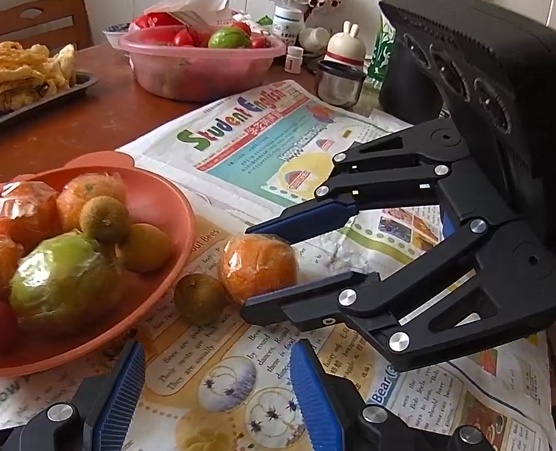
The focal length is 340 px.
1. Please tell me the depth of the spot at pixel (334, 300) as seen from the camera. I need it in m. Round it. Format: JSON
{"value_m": 0.13}
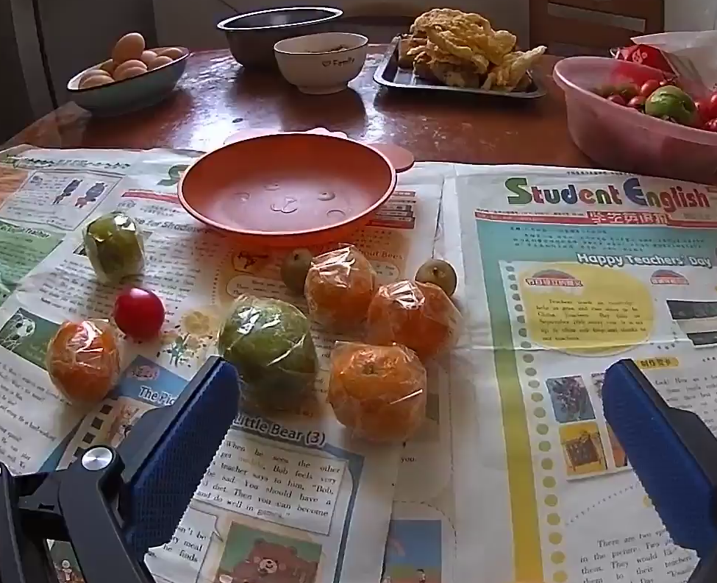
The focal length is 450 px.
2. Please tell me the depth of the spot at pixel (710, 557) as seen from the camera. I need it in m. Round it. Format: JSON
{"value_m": 0.04}
